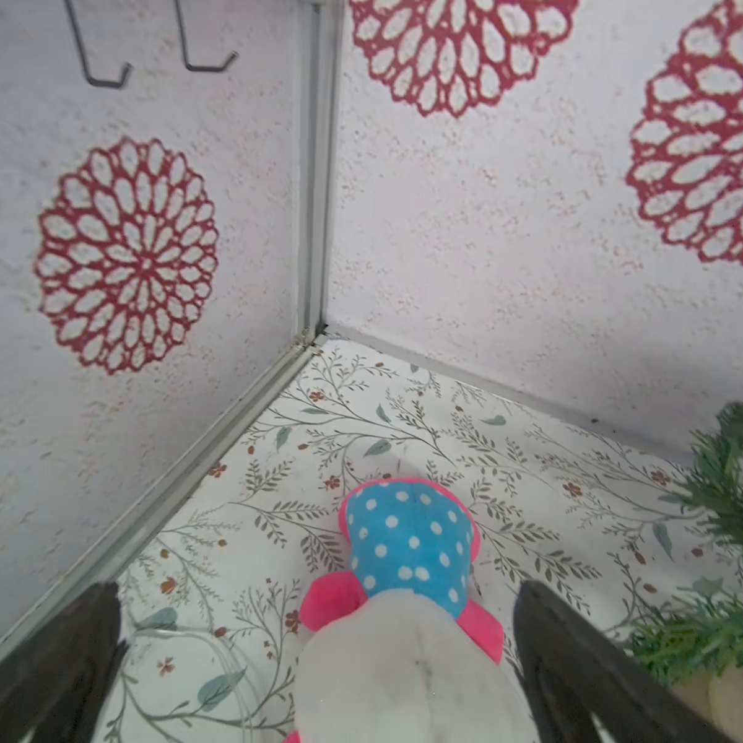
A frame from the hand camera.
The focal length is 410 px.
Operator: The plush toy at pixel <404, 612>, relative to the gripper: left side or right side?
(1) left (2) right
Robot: 2
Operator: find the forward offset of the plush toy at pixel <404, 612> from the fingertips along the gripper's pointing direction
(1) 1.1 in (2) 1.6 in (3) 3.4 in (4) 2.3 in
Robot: 3
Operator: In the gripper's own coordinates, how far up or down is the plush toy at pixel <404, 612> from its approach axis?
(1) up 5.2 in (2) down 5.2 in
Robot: 2
